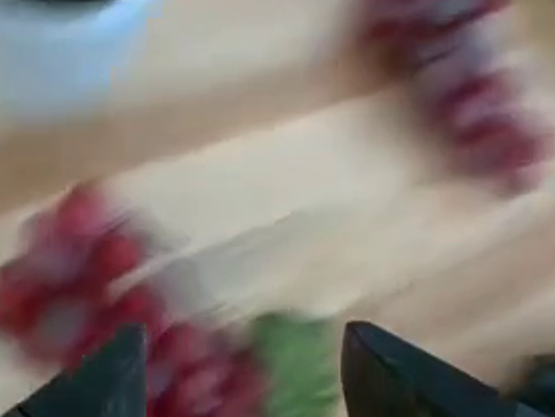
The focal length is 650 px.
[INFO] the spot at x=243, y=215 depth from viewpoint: 29.6 centimeters
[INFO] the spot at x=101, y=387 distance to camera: 7.6 centimeters
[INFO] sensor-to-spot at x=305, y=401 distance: 26.9 centimeters
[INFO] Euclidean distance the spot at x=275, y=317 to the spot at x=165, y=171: 8.1 centimeters
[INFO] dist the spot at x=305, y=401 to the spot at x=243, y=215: 8.6 centimeters
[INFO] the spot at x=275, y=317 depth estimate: 28.6 centimeters
